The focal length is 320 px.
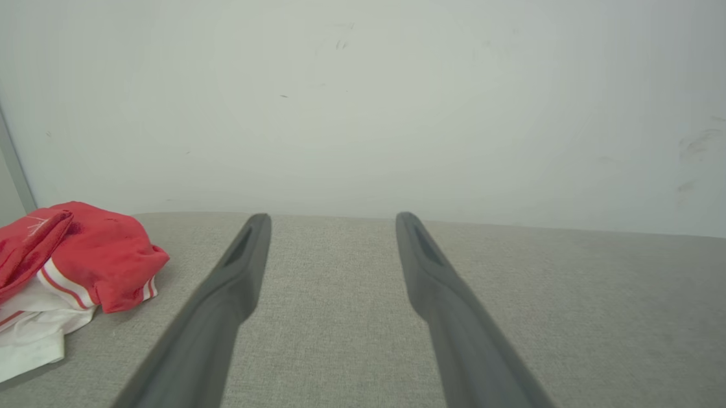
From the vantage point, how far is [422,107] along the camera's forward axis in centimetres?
60.7

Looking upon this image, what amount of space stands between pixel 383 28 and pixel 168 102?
17.17 inches

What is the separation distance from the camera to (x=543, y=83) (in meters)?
0.595

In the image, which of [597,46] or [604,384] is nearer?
[604,384]

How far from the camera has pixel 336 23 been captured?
0.546 m

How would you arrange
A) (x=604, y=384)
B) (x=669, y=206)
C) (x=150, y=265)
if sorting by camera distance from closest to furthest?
(x=604, y=384), (x=150, y=265), (x=669, y=206)

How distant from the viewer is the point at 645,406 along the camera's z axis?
0.769ft

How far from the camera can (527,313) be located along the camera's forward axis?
31.3 centimetres

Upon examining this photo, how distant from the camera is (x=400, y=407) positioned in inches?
8.83

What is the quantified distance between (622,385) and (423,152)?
0.474 m

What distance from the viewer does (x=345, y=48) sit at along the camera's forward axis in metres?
0.563

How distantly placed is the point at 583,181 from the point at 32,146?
1.196 meters

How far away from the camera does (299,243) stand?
407 millimetres

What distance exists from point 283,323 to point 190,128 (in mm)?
509

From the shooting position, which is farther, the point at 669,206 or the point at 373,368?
the point at 669,206

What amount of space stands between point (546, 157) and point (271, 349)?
636 millimetres

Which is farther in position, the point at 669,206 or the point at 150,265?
the point at 669,206

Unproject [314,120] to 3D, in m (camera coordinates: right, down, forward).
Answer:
(-0.098, -0.164, 0.615)

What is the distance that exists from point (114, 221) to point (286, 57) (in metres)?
0.408

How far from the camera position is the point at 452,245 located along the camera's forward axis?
0.427m

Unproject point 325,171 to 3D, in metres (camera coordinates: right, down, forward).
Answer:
(-0.080, -0.067, 0.658)

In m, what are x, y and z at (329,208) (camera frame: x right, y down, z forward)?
(-0.075, 0.010, 0.692)

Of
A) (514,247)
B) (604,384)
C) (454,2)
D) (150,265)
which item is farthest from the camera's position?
(454,2)
